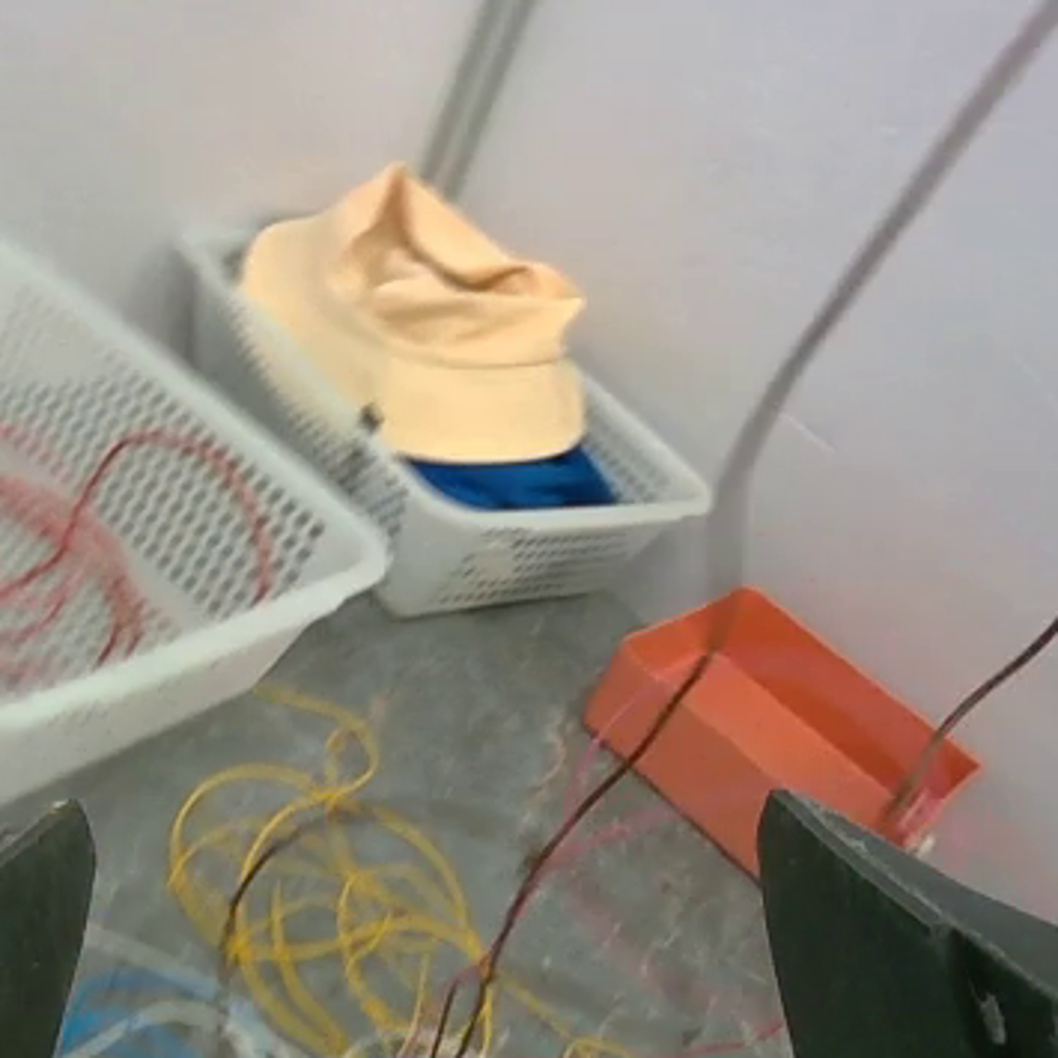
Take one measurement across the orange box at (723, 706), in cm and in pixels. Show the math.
True size ≈ 20.7 cm
Opposite edges: (632, 635), (876, 827)
Apparent size = sqrt((876 - 632)^2 + (827 - 635)^2) = 310 px
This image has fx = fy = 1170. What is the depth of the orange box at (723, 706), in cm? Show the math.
Depth = focal length * true size / apparent size = 1170 * 20.7 / 310 = 78.1 cm
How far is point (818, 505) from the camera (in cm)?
78.4
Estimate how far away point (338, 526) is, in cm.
58.4
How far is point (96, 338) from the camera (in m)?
0.643
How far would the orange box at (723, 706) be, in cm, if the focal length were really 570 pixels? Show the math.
Depth = focal length * true size / apparent size = 570 * 20.7 / 310 = 38.1 cm
